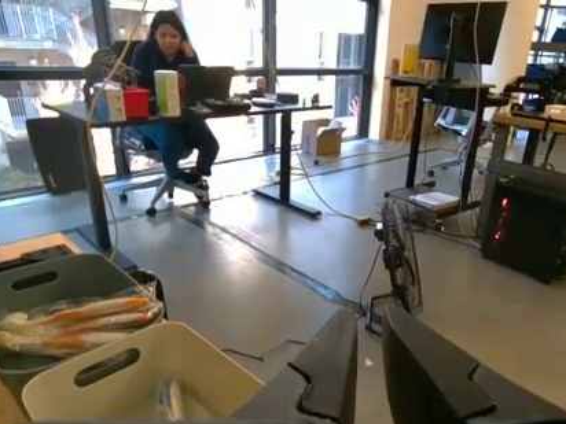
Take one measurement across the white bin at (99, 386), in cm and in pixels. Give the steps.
Real size ~ 16.0 cm
Edges: (38, 375), (244, 369)
Size in the image = sqrt((244 - 38)**2 + (375 - 369)**2) = 206 px
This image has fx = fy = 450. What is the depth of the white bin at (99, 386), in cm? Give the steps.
Distance from the camera = focal length * real size / size in the image = 450 * 16.0 / 206 = 35.0 cm
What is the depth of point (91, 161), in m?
2.236
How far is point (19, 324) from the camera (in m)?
0.466
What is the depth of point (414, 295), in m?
1.847
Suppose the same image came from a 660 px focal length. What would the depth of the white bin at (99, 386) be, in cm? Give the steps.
Distance from the camera = focal length * real size / size in the image = 660 * 16.0 / 206 = 51.3 cm
